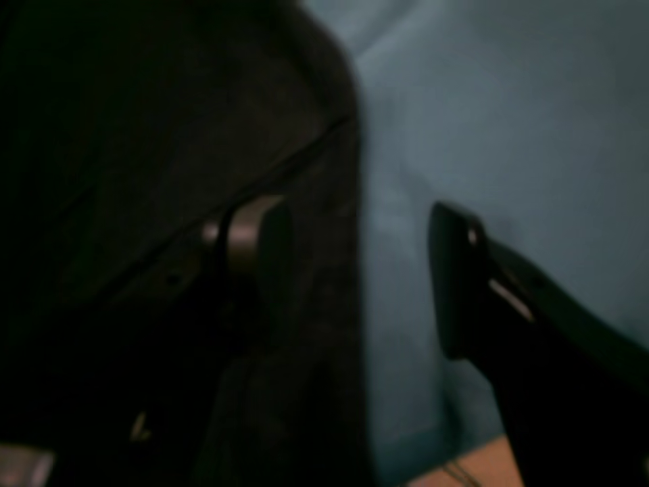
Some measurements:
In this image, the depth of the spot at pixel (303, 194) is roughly 0.18 meters.
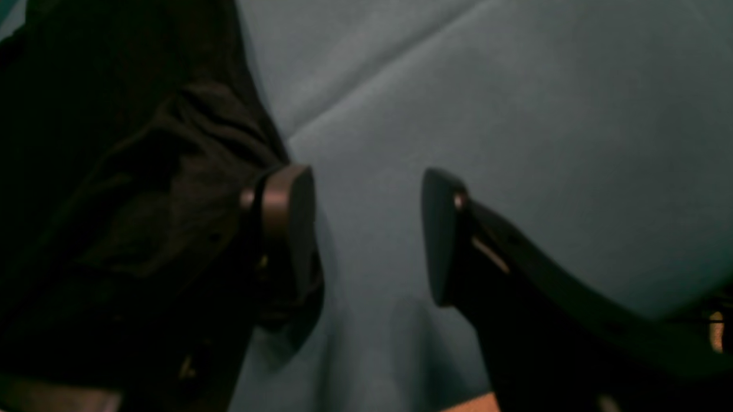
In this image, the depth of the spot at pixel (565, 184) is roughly 0.15 meters.
